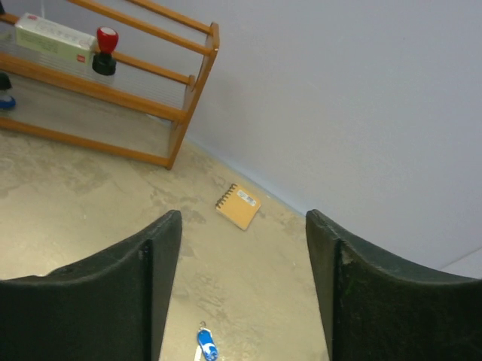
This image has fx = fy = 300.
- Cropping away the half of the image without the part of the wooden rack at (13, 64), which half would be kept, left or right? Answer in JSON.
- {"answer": "left"}
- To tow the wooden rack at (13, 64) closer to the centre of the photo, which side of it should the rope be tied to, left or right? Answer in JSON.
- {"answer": "right"}
